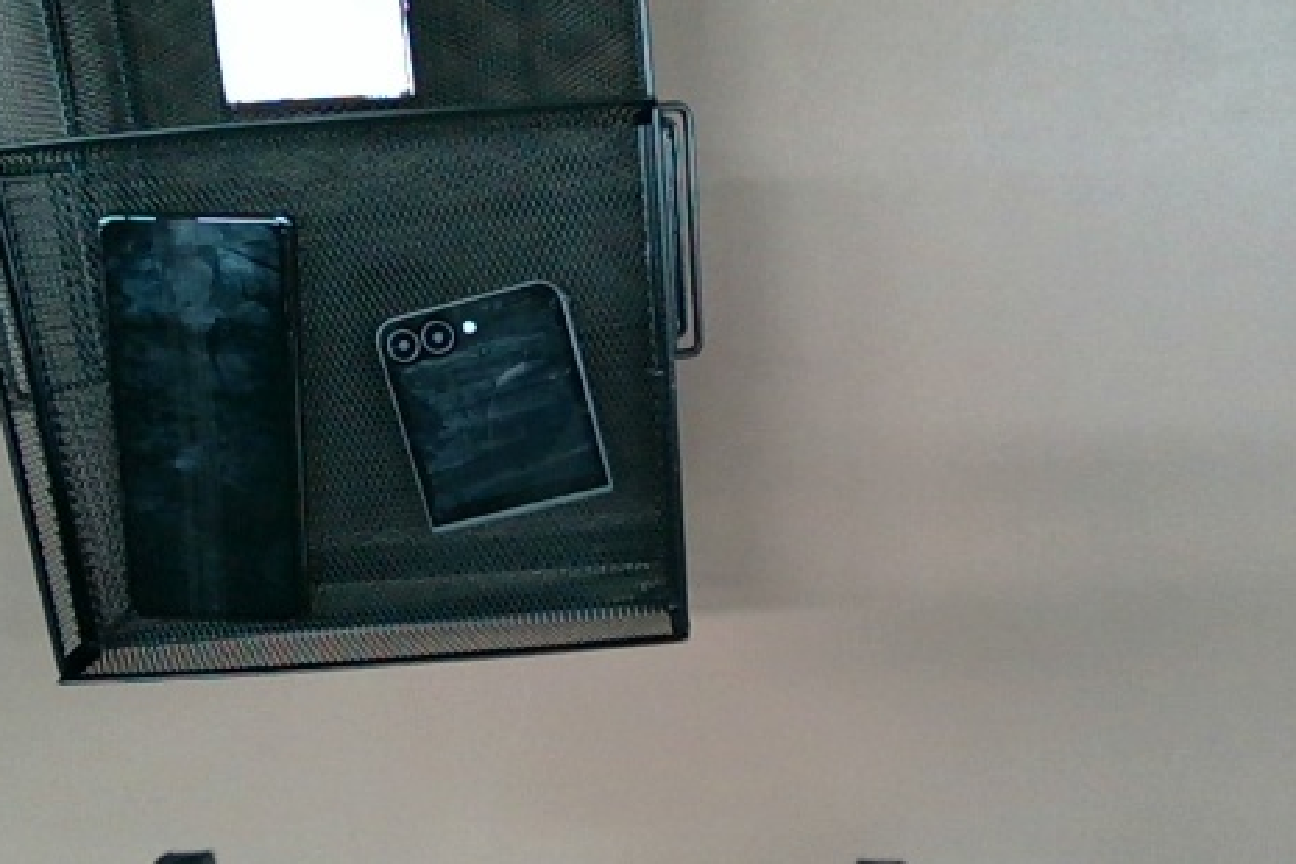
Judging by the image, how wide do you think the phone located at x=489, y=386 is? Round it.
~0.07 meters.

